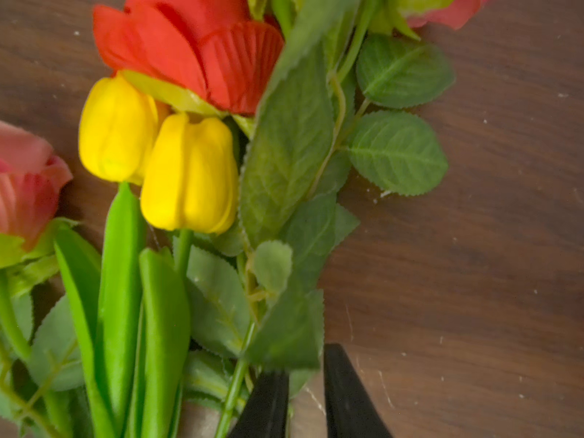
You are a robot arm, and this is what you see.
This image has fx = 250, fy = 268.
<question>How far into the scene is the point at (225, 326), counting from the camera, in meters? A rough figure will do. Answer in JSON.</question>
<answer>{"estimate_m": 0.11}</answer>
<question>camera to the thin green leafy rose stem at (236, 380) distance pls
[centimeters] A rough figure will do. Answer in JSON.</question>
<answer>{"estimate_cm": 11}</answer>
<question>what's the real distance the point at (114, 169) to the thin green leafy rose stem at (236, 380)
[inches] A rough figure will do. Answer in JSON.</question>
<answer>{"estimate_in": 4}</answer>
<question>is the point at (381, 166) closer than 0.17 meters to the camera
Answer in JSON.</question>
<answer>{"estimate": true}</answer>
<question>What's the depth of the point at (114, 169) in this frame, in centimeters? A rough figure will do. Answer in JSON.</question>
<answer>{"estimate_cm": 9}</answer>
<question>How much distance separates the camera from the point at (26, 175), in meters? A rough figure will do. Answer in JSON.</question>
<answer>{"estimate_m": 0.10}</answer>
